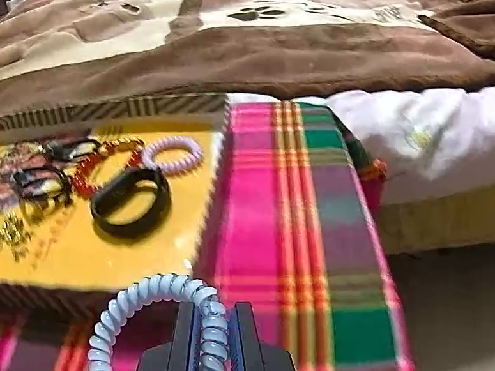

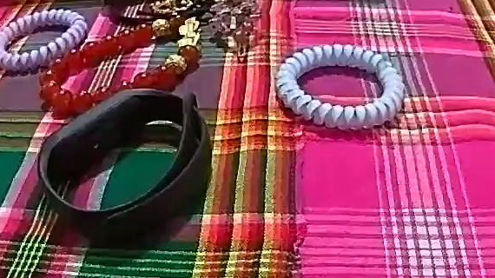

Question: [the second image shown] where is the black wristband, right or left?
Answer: left

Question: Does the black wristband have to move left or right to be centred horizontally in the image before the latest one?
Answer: right

